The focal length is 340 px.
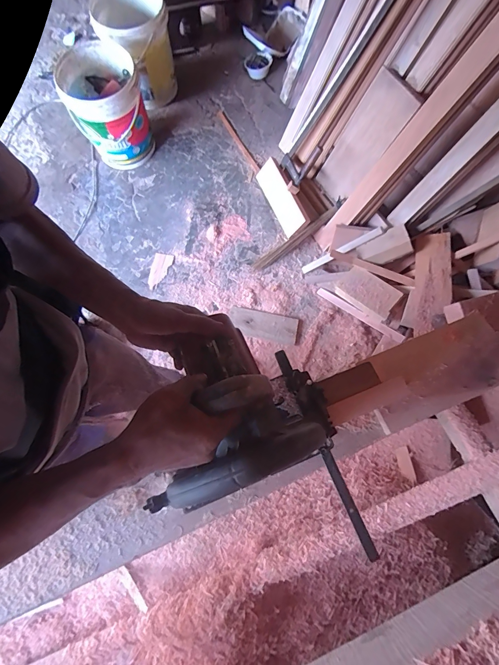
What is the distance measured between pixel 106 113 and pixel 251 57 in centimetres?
84.4

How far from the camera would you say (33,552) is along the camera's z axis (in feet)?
1.85

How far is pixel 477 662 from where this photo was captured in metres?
0.49

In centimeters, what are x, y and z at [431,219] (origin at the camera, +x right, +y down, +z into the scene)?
(67.3, -41.7, 125.8)

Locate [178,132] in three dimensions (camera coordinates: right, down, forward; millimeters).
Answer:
(-335, -940, 1598)

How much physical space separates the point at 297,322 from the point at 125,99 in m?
1.04

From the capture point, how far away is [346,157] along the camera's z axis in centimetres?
131.6

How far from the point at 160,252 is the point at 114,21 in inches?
38.22

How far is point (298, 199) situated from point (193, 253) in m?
0.49

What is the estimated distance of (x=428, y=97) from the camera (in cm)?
109.2

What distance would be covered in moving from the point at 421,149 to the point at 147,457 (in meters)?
1.32

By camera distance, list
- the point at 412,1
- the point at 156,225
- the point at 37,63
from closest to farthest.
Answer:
the point at 412,1 → the point at 156,225 → the point at 37,63

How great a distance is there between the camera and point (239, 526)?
1038 millimetres

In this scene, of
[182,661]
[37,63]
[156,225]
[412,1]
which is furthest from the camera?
[37,63]

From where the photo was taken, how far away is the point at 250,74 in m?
1.66

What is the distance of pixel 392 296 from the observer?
47.35 inches

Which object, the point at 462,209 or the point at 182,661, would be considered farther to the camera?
the point at 462,209

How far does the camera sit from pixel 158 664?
2.892 ft

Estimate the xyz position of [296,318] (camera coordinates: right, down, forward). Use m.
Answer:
(0.186, -0.057, 1.354)

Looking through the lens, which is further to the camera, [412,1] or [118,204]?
[118,204]

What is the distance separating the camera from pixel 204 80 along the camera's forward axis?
170.6 cm

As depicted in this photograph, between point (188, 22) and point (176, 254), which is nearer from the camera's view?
point (176, 254)

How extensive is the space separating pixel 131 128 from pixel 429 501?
1.61m
